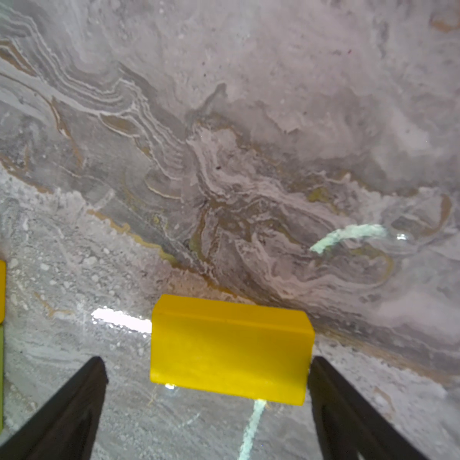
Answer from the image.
Operator: How much does the yellow block located at (225, 347) measure along its longest side? Report lengths in centimetres.
Robot: Looks like 6 centimetres.
